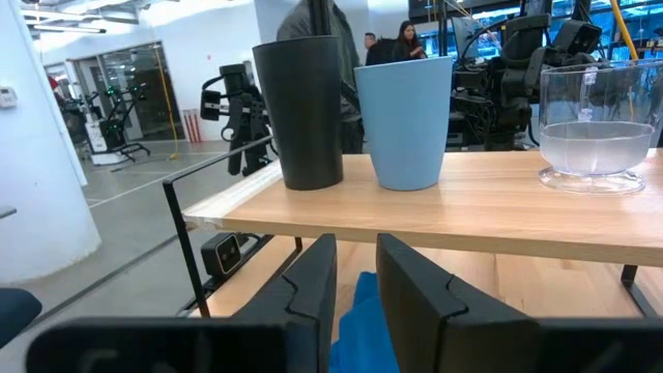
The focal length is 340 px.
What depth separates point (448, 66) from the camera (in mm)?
248

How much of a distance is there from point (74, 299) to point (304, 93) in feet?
6.999

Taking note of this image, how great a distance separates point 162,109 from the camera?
172.91 inches

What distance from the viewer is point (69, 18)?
3.919 m

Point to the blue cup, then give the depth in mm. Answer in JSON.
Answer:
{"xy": [407, 123], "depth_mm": 254}

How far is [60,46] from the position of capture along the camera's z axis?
400.8cm

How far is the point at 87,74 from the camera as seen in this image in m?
4.152

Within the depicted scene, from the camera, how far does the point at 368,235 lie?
0.229 m

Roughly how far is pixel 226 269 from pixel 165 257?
192.2cm

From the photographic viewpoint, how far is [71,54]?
159.84 inches

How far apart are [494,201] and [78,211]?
2527 millimetres

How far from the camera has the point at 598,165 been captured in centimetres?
23.8

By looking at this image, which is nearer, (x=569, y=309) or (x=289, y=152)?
(x=289, y=152)

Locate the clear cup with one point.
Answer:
(595, 131)

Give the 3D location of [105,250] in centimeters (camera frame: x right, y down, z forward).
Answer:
(-155.0, 42.8, 229.8)

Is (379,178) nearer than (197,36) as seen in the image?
Yes

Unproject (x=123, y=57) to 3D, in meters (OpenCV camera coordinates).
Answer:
(-2.594, -1.649, 4.191)

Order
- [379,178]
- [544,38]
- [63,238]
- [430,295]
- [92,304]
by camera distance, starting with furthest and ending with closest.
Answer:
[63,238]
[92,304]
[544,38]
[379,178]
[430,295]

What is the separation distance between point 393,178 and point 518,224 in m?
0.101

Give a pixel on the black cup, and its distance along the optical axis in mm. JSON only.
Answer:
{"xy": [300, 114], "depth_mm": 283}
